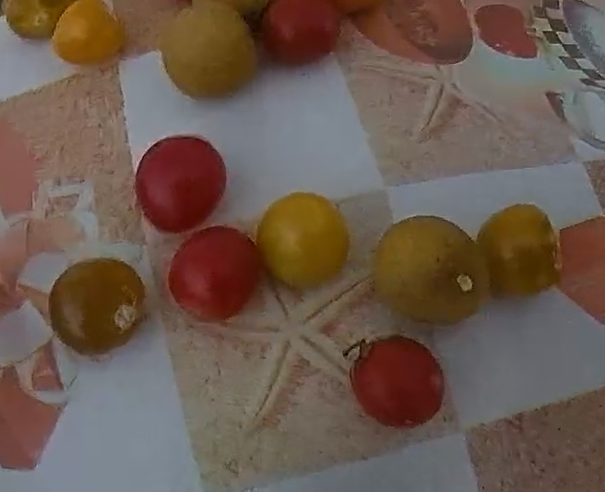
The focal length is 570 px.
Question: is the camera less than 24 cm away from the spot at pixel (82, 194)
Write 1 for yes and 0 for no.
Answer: 1

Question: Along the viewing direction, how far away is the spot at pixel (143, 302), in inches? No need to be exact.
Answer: approx. 5 in

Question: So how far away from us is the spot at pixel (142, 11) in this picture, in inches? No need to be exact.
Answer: approx. 7 in

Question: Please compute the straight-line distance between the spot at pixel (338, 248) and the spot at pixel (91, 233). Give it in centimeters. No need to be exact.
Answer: approx. 7 cm

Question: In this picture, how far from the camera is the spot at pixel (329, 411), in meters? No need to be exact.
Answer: approx. 0.13 m

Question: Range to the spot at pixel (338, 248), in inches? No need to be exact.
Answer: approx. 5 in

